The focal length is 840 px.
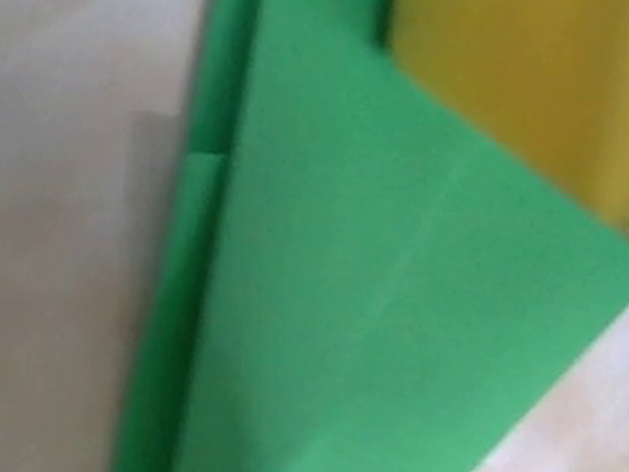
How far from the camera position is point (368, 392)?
117 millimetres

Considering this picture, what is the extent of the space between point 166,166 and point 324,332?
1.27 inches

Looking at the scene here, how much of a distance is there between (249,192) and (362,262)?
0.02 metres

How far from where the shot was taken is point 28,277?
0.284 feet

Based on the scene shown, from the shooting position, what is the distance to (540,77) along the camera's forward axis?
8.2cm

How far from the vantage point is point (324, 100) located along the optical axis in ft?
0.33

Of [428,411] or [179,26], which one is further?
[428,411]

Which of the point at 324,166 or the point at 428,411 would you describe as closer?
the point at 324,166

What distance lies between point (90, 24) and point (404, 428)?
0.07m

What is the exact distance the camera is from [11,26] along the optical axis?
80 millimetres

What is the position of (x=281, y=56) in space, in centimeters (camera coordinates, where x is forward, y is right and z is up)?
(9.7, -0.4, 2.1)

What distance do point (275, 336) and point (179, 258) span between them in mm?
18

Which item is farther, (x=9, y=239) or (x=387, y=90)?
(x=387, y=90)

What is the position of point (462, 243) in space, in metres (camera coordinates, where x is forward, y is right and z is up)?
(0.121, 0.021, -0.001)

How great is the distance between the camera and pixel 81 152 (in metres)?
0.09

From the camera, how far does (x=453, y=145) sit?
11.5cm

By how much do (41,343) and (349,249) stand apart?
0.04m

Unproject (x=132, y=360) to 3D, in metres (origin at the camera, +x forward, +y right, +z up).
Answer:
(0.095, -0.021, -0.014)

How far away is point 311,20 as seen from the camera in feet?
0.32

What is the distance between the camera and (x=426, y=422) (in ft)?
0.41

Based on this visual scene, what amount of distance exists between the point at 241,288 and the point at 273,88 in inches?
0.95
